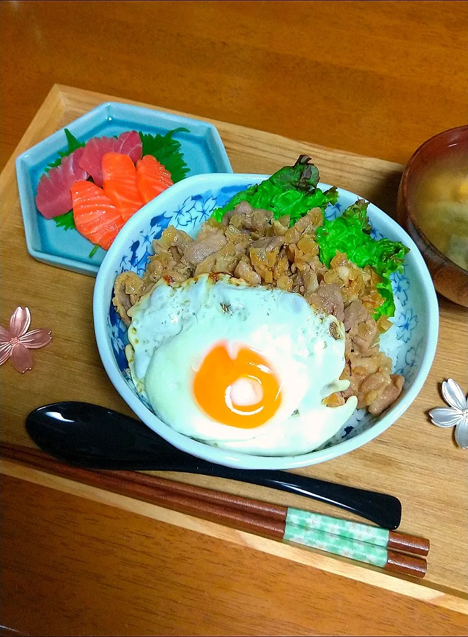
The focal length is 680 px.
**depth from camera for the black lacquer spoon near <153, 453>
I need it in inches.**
12.8 inches.

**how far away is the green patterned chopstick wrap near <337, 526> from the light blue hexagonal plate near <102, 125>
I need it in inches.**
11.3 inches.

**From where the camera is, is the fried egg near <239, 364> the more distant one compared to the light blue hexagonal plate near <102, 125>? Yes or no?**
No.

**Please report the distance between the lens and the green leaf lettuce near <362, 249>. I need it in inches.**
12.8 inches.

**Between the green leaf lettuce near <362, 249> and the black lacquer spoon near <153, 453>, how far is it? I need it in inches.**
5.5 inches.

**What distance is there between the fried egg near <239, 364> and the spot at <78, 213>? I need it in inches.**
6.5 inches.

